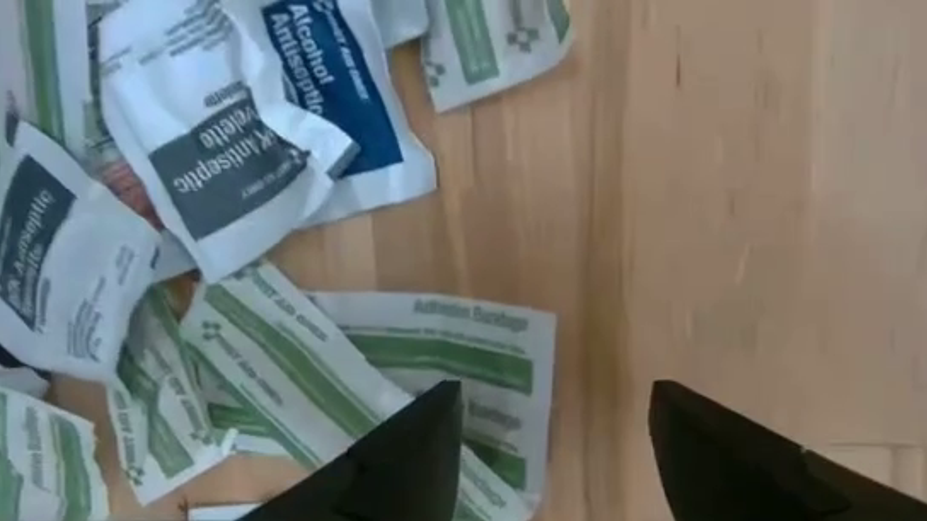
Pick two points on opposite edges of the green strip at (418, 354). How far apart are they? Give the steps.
Actual size ≈ 4.1 cm
Edge pixels: (354, 343), (531, 375)
Size in pixels = √((531 - 354)² + (375 - 343)²) = 180 px
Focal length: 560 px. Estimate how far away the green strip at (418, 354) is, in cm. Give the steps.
Distance = focal length × actual size / size in pixels = 560 × 4.1 / 180 = 12.8 cm
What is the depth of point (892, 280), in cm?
10.4
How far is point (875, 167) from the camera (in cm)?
10.2
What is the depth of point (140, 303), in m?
0.13
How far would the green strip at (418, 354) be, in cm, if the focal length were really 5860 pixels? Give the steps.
Distance = focal length × actual size / size in pixels = 5860 × 4.1 / 180 = 133.5 cm
